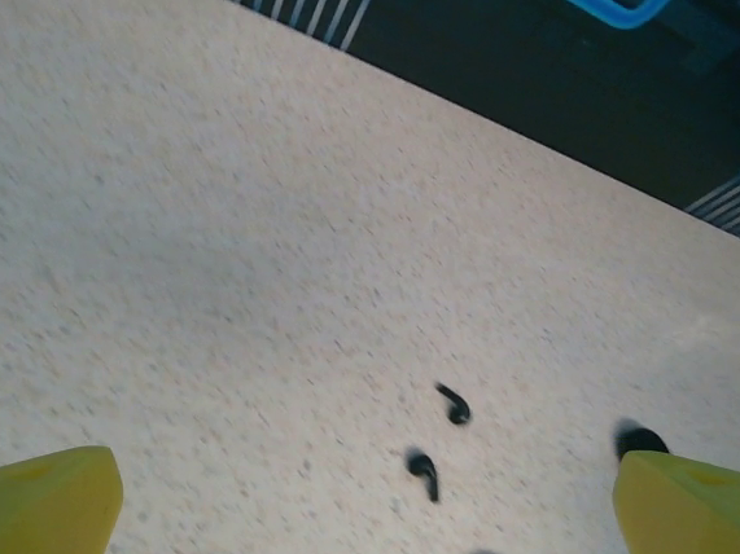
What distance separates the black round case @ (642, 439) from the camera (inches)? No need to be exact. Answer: About 17 inches.
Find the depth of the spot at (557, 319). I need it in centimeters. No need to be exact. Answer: 47 centimeters, roughly.
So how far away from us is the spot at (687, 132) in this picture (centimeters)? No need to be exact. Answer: Maybe 58 centimeters.
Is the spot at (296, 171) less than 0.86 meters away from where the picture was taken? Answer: yep
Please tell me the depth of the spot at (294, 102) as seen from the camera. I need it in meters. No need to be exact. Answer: Estimated at 0.45 meters.
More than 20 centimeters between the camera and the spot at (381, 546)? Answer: yep
